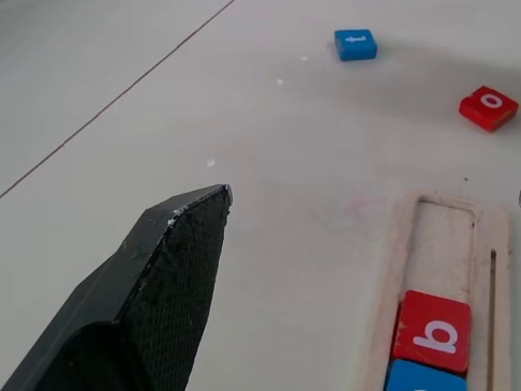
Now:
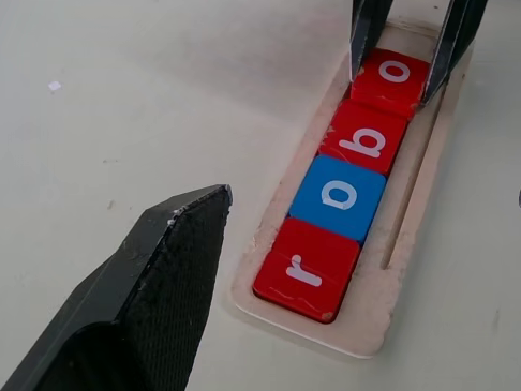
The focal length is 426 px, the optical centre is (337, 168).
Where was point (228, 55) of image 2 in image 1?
[278, 243]
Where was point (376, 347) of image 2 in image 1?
out of view
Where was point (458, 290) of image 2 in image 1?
out of view
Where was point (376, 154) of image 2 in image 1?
[450, 353]
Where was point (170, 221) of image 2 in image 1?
on the gripper
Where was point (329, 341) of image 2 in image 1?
out of view
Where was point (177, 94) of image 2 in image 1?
[233, 294]
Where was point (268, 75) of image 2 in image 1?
[321, 264]
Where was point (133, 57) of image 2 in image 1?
hidden
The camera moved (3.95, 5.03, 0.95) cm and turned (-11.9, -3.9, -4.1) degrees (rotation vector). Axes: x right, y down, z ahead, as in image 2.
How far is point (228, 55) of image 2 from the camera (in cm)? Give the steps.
In image 1: (278, 243)
Lens distortion: small
Without the rotation = (278, 243) rotated by (11.9, 3.9, 4.1) degrees = (306, 150)
Parallax in y = 150 - 55 = 95 px
Pixels from centre = 150 - 168 = -18 px
Depth = (focal length · move down - pixels from centre · move ahead) / parallax = (426 · 5.03 - (-18) · 0.95) / 95 = (2142.78 - (-17.1)) / 95 = 2159.88 / 95 = 22.7 cm
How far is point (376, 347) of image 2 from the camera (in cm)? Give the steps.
In image 1: out of view, so can't triangulate
Estimated depth ≈ 14.5 cm
